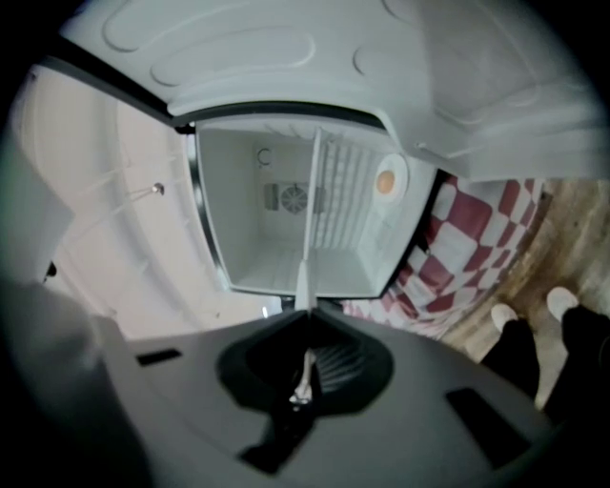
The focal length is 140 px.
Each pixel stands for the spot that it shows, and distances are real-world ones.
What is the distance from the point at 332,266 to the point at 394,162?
13.25 inches

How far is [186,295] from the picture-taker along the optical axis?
2474mm

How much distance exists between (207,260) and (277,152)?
12.390 ft

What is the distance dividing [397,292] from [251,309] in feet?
12.273

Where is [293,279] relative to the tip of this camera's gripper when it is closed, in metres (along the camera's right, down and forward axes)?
(-0.034, 0.054, 0.280)

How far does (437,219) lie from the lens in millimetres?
232

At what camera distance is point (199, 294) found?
115.44 inches

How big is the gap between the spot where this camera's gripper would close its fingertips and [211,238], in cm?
25.7

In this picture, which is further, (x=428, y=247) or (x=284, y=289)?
(x=284, y=289)

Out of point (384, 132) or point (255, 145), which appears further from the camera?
point (255, 145)

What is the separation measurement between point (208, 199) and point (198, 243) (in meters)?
3.669

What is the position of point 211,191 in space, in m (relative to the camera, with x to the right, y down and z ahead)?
(-0.178, -0.092, 0.226)

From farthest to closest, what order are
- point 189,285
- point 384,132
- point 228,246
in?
point 189,285 → point 228,246 → point 384,132

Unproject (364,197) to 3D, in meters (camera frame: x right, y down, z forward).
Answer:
(0.179, -0.137, 0.426)

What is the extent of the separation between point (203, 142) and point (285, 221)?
32.7cm

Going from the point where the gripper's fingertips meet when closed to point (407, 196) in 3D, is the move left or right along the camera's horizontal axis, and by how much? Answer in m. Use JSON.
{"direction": "right", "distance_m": 0.217}

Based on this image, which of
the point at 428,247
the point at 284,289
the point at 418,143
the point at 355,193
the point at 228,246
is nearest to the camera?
the point at 418,143

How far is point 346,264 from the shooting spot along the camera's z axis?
0.459 m

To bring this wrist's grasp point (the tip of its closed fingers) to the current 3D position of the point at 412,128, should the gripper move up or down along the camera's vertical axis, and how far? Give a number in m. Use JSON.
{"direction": "up", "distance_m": 0.160}

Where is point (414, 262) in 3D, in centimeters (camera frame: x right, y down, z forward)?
(25.4, 5.2, 29.6)

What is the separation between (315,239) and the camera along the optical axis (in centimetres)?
51.2

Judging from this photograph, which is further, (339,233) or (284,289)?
(339,233)

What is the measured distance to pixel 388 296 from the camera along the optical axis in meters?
0.380

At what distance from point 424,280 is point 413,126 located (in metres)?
0.299

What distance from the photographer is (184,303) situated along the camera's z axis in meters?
2.381

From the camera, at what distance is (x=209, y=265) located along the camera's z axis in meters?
3.184

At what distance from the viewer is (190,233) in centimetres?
265.7
